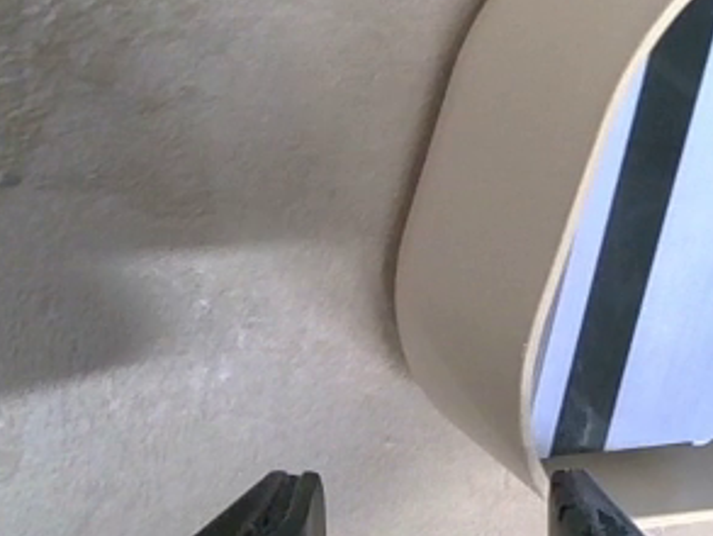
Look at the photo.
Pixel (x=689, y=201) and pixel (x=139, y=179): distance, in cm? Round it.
9
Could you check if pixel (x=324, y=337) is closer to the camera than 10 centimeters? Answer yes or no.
No
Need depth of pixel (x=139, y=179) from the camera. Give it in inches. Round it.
6
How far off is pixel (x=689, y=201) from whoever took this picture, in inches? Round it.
7
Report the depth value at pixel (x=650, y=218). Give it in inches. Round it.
7
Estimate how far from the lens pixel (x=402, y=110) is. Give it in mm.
175
